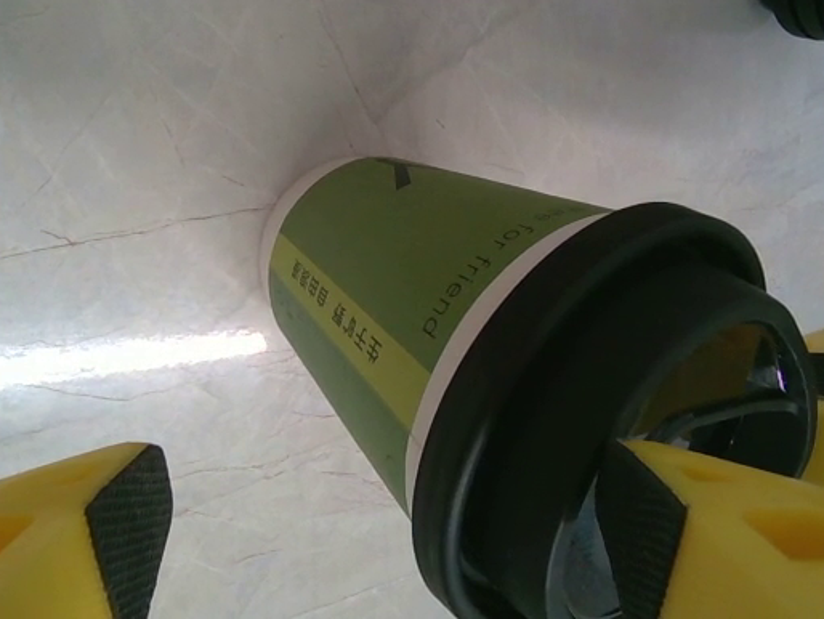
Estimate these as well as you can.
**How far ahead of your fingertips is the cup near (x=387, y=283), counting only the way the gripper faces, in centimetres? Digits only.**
4.0

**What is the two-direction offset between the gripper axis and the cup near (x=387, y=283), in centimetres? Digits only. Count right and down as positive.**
[0.1, -0.9]

